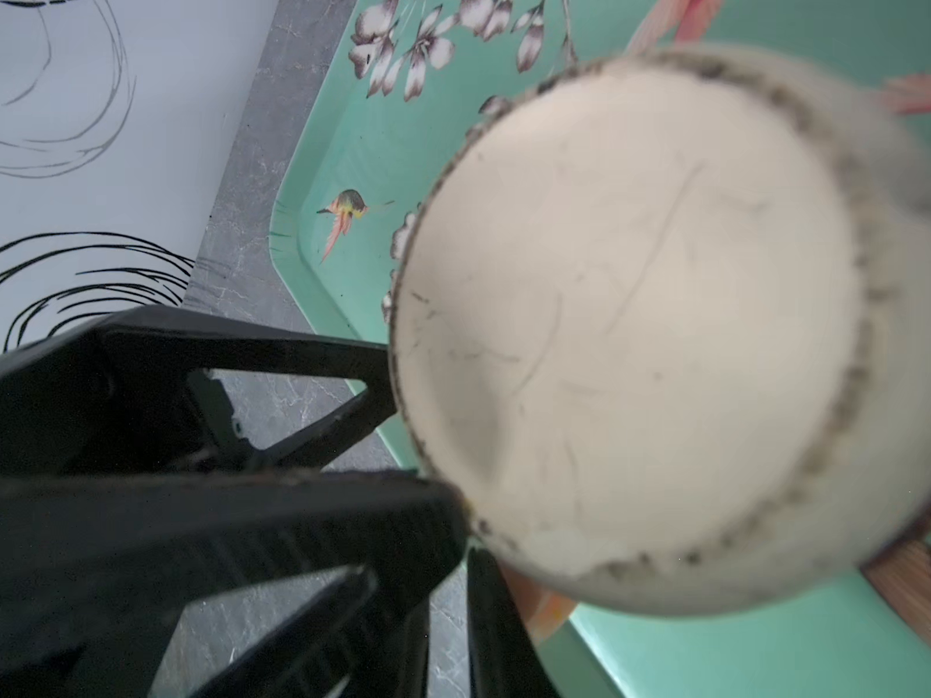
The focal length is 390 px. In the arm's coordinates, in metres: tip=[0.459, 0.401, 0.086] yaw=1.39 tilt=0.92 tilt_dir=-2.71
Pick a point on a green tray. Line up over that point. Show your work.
Green tray: pixel (826, 643)
Where the gripper would land: (450, 570)
Error right in the image ~ 0.071 m
Error up in the image ~ -0.017 m
Image right, in the arm's axes = (cos(yaw), sin(yaw)) = (cos(1.39), sin(1.39)) = (0.180, 0.984)
Image up, in the arm's axes = (-sin(yaw), cos(yaw)) = (-0.984, 0.180)
Move = error right * image right + error up * image up = 0.071 * (0.180, 0.984) + (-0.017) * (-0.984, 0.180) = (0.030, 0.067) m
New position = tip + move = (0.459, 0.401) + (0.030, 0.067) = (0.489, 0.468) m
Length of the move = sqrt(0.030**2 + 0.067**2) = 0.073 m
Already lined up (within 0.02 m)? 0.073 >= 0.02, so no
